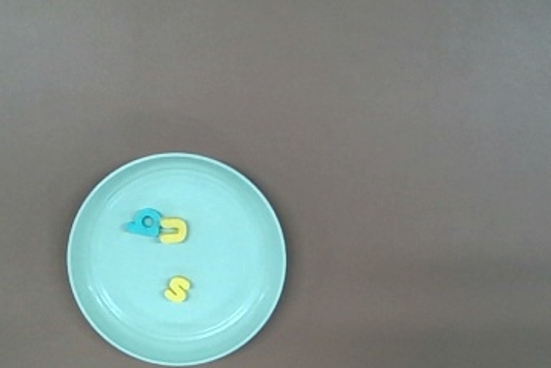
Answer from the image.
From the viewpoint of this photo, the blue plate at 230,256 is 56.1 cm away.
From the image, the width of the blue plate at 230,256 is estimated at 19.8 cm.
